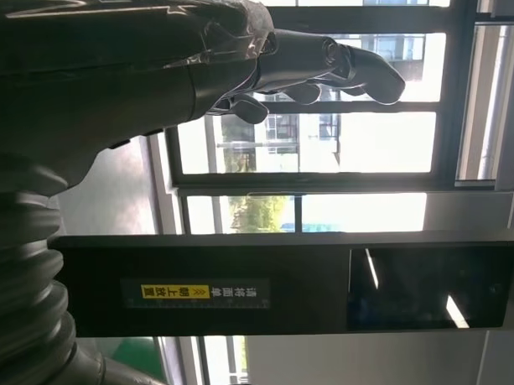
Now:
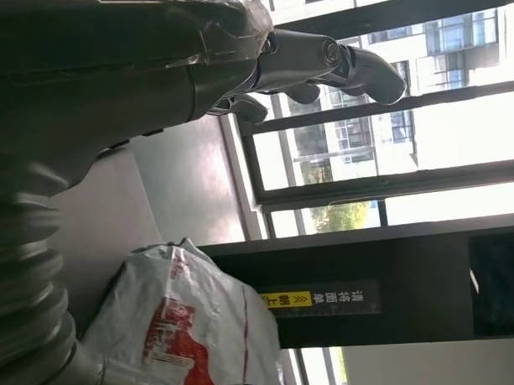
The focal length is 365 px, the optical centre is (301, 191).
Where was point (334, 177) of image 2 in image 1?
[258, 166]
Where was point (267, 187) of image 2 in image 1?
[185, 171]
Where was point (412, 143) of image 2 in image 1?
[336, 142]
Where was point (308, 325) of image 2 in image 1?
[203, 315]
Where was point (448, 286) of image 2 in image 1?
[329, 288]
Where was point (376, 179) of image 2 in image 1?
[296, 176]
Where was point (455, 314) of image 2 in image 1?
[333, 312]
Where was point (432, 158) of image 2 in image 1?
[350, 161]
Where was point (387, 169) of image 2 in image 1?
[309, 166]
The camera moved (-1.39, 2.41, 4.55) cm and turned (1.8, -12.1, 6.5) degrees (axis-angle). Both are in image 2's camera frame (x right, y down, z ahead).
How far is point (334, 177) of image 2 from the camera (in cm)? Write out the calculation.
Same point in image 1: (258, 166)
Lens distortion: small
Corrected for the turn = (258, 166) rotated by (-1.8, 12.1, -6.5) degrees = (333, 178)
Disparity in x = 333 − 334 = -1 px, too small to triangulate
Depth by eye ≈ 269.6 cm
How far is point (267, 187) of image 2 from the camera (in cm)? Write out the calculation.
Same point in image 1: (185, 171)
Lens distortion: small
Corrected for the turn = (185, 171) rotated by (-1.8, 12.1, -6.5) degrees = (265, 192)
Disparity in y = 192 − 187 = 5 px, too small to triangulate
Depth by eye ≈ 285.4 cm
